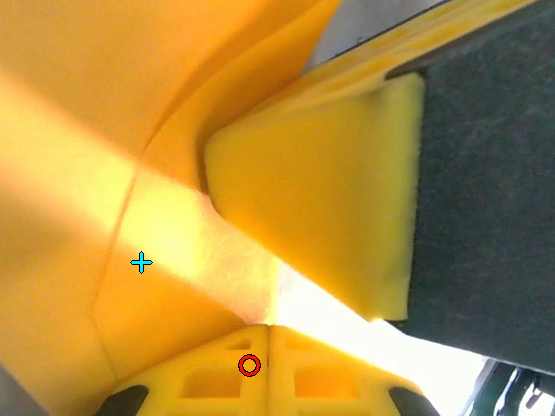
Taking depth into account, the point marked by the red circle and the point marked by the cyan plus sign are three centimetres apart.
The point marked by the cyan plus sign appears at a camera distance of seven centimetres.
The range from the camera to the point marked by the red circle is seven centimetres.
